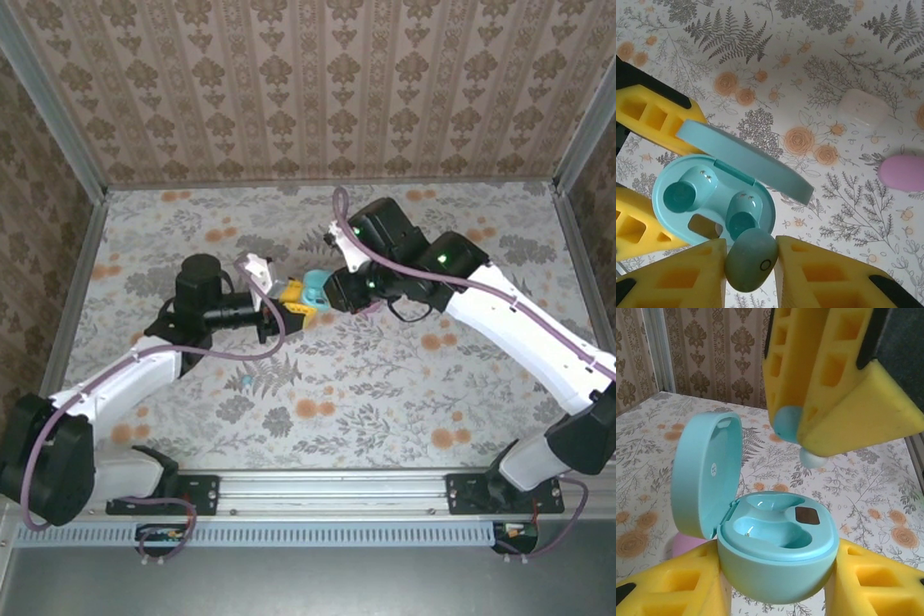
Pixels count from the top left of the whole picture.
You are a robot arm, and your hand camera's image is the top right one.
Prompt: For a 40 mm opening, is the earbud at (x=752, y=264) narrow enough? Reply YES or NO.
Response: YES

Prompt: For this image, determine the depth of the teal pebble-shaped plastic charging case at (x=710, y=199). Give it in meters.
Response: 0.115 m

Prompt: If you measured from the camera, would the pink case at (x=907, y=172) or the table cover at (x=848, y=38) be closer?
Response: the pink case

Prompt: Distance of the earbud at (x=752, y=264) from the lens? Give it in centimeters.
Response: 8.0 cm

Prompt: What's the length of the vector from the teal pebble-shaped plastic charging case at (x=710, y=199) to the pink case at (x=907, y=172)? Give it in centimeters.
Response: 26.7 cm

